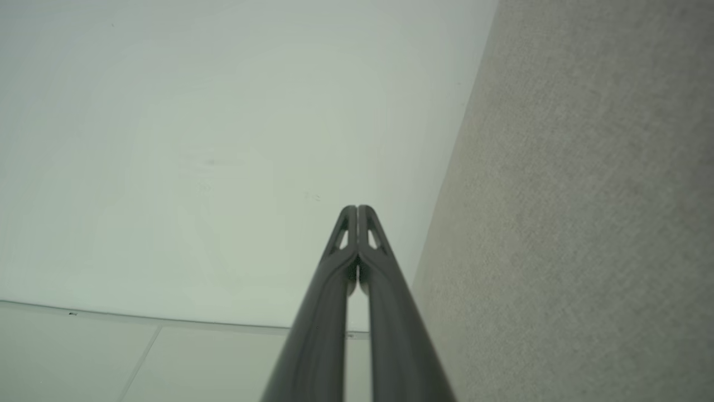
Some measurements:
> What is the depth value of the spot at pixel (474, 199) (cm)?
29.4 cm.
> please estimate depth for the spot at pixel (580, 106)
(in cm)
15.9 cm.
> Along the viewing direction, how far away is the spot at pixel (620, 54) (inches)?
5.3 in.
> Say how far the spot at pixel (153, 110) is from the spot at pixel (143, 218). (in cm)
28.6 cm.
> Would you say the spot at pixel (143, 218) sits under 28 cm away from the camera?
No.
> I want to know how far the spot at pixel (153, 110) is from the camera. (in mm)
547 mm.
